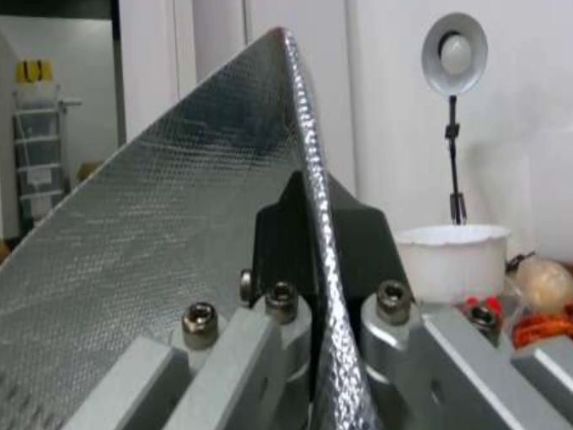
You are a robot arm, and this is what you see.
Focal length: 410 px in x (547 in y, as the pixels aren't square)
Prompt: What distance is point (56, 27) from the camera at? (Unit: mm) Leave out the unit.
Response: 4791

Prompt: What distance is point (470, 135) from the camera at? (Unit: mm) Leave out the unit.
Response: 1099

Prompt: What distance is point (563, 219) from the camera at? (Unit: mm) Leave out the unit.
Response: 862

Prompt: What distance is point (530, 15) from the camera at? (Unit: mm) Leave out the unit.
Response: 919

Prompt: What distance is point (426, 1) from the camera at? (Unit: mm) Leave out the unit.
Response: 1191

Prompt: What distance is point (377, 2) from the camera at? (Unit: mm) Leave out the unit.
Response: 1379

